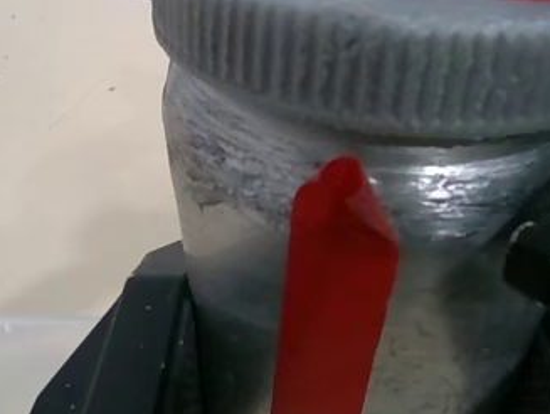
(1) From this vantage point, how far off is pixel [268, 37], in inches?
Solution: 2.1
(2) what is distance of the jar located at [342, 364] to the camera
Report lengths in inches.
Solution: 2.5
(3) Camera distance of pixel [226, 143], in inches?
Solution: 2.4
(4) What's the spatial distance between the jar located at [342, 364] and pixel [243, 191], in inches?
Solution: 0.8
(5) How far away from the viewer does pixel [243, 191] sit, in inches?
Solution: 2.4
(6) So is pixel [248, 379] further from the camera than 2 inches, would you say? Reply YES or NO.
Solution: YES
